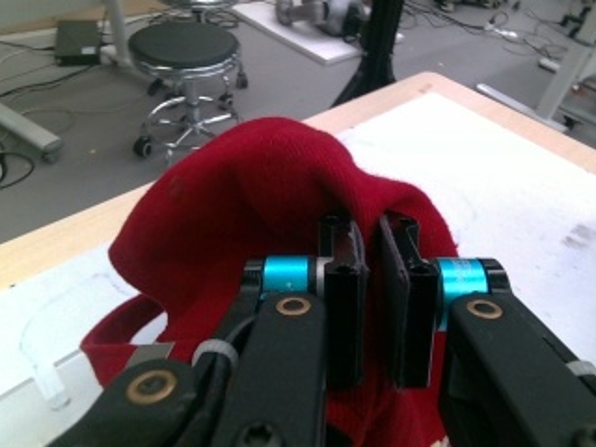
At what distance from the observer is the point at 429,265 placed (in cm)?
8.0

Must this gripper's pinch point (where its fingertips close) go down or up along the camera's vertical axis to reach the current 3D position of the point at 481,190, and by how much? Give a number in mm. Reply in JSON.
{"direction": "up", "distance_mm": 46}

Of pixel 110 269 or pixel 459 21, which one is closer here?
pixel 110 269

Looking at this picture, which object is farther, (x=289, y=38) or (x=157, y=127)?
(x=289, y=38)

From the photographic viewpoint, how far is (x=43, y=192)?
1323mm

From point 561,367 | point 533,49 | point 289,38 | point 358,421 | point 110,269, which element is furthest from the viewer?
point 533,49

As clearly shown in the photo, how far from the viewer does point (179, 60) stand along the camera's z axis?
1139 mm

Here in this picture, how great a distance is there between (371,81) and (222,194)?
147.5 centimetres

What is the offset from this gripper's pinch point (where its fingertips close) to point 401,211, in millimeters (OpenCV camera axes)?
(12, -11, 1)

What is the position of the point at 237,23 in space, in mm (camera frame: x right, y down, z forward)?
(-364, -1218, 2480)

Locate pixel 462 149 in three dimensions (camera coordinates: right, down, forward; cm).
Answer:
(22.1, -9.9, 52.6)

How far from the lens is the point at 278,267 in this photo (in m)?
0.087

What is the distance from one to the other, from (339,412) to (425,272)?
0.036 metres

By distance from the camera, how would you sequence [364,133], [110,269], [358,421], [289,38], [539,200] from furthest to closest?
[289,38] → [364,133] → [539,200] → [110,269] → [358,421]

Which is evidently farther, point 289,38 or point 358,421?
point 289,38

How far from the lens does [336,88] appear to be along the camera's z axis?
1.981 m

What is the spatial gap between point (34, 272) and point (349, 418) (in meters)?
0.356

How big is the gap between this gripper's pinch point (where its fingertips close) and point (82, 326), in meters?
0.279

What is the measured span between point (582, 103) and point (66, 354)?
2570mm

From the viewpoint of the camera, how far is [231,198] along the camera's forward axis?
0.417 feet

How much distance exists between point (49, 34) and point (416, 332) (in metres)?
2.598

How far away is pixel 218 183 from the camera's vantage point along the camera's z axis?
0.414 feet

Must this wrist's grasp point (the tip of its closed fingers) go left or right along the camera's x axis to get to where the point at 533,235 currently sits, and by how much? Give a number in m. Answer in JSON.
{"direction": "right", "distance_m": 0.237}

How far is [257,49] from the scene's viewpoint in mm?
2226

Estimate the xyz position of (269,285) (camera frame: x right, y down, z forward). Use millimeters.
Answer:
(-6, 13, 85)

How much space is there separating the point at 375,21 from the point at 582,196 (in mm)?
1108

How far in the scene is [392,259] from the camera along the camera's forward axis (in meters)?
0.085
